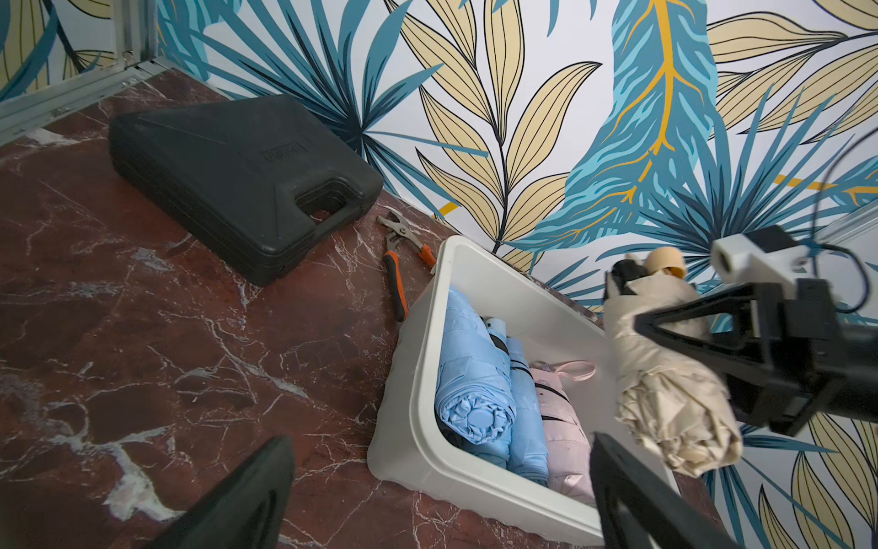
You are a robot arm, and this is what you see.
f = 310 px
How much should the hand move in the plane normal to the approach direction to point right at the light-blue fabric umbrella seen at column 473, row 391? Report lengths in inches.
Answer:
Right 1.0 in; down 3.4 in.
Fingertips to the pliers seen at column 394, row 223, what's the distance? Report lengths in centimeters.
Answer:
43.5 cm.
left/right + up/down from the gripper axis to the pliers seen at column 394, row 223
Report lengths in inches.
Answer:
Left 2.8 in; down 2.9 in.
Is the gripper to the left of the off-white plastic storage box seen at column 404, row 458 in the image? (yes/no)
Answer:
No.
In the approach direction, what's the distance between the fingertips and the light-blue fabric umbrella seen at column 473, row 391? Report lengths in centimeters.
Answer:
10.3 cm.
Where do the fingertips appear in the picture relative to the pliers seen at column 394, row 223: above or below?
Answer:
Below.
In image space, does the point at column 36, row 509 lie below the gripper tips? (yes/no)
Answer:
Yes.
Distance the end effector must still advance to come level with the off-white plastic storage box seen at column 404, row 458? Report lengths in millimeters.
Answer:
80 mm.
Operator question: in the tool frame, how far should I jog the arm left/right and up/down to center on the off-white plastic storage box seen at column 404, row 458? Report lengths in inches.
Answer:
Left 1.0 in; down 4.9 in.
